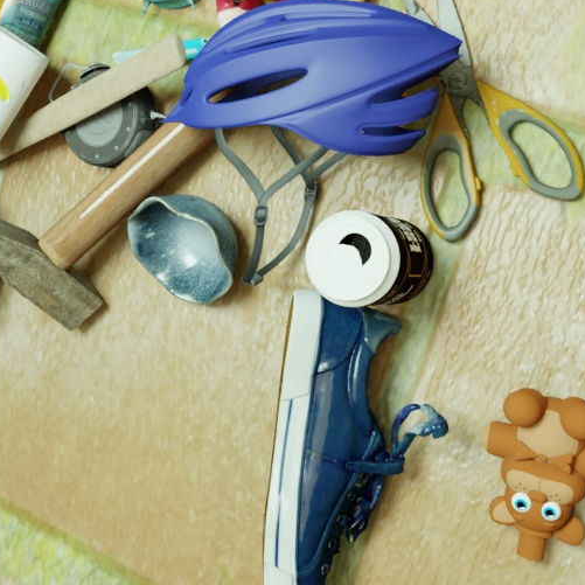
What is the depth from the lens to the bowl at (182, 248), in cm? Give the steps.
Opposite edges: (129, 244), (238, 244)
True size across the view ~ 9.5 cm
Apparent size = 238 - 129 = 109 px
Focal length ~ 1070 px
Distance from the camera = focal length * true size / apparent size = 1070 * 9.5 / 109 = 93.3 cm
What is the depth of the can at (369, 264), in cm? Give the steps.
Opposite edges: (304, 258), (433, 258)
True size across the view ~ 10.0 cm
Apparent size = 433 - 304 = 129 px
Distance from the camera = focal length * true size / apparent size = 1070 * 10.0 / 129 = 82.9 cm
